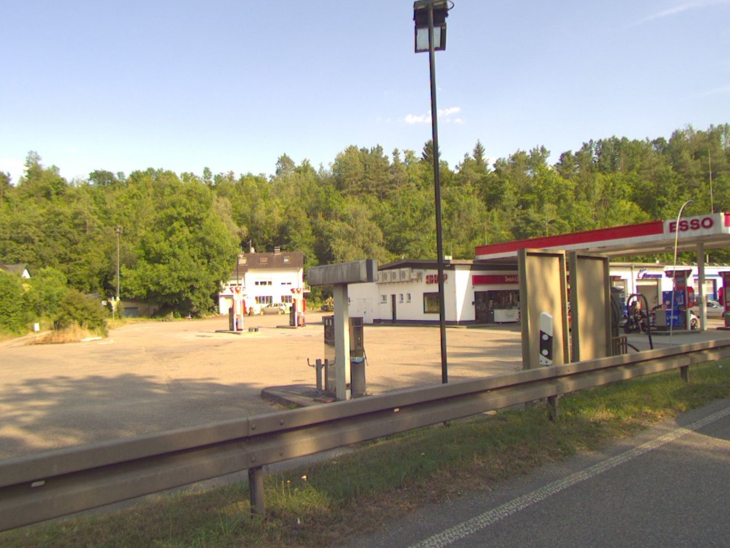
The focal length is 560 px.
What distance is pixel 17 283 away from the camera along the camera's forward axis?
137 feet

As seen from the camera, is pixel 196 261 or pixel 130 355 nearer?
pixel 130 355

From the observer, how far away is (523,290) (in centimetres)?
792

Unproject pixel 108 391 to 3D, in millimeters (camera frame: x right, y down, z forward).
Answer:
(-5786, 2555, 12148)

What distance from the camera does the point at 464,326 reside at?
37141 mm

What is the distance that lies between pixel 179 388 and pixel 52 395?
2711 millimetres

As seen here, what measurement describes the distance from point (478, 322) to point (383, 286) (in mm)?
9183

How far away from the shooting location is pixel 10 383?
1353 cm

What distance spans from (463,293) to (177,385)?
2805cm

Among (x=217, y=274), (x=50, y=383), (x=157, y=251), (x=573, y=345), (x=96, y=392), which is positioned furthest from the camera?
(x=217, y=274)

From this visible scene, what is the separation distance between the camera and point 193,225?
229 ft

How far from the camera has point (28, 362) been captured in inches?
724

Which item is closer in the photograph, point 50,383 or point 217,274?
point 50,383

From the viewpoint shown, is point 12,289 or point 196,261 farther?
point 196,261

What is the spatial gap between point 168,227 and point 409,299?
37.1 metres

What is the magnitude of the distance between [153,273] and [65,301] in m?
28.6

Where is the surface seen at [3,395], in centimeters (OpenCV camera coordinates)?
(-796, 258, 1160)

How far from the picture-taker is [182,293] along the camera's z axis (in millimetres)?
66418

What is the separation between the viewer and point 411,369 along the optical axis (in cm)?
1514

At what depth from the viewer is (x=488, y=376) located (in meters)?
13.8

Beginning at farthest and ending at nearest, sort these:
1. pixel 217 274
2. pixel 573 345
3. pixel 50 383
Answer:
pixel 217 274
pixel 50 383
pixel 573 345

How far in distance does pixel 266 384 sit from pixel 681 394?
808 centimetres

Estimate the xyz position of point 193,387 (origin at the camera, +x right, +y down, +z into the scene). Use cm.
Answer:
(-395, 252, 1263)
